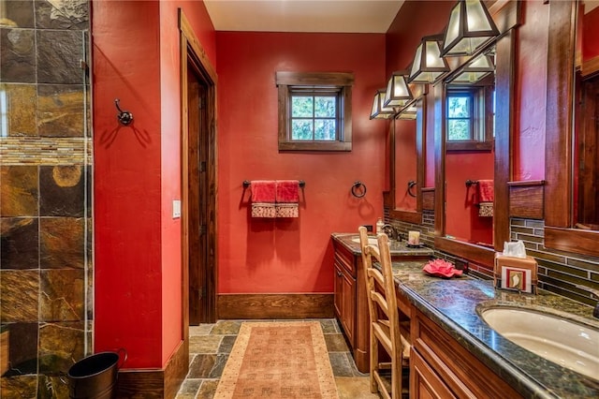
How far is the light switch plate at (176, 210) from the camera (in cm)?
184.0
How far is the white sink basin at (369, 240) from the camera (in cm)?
248.1
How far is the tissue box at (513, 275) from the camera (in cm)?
113.7
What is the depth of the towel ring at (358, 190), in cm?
298.8
